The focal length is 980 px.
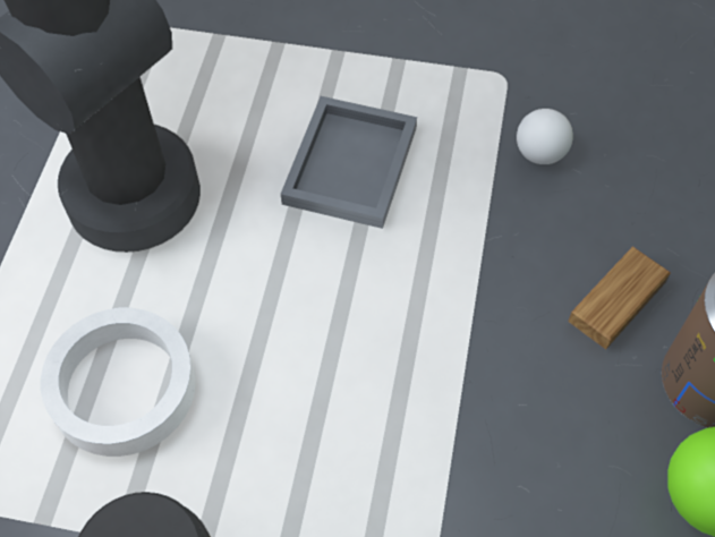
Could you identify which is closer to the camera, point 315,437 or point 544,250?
point 315,437

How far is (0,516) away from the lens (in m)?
0.629

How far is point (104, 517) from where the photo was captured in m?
0.491

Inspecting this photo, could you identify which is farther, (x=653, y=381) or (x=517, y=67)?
(x=517, y=67)

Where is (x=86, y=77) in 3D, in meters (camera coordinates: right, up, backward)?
(-0.161, 0.113, -0.580)

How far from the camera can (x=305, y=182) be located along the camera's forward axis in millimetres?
760

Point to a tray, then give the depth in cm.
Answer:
[349, 162], 77.0 cm

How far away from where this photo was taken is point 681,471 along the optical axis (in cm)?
59.3

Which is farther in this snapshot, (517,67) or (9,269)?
(517,67)

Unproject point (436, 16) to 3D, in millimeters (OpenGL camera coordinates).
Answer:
(69, 220, -856)

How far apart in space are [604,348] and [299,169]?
263mm

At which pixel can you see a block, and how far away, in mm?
(619,297), 689 mm

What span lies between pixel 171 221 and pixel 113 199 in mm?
44

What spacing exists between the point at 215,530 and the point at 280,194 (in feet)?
0.836

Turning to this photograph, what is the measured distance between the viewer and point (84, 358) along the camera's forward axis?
0.687 meters

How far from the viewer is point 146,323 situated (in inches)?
26.52

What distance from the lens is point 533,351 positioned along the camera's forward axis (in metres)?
0.687

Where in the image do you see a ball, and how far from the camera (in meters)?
(544, 136), 0.737 meters

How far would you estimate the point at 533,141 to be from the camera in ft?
2.432

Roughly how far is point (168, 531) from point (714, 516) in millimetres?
319
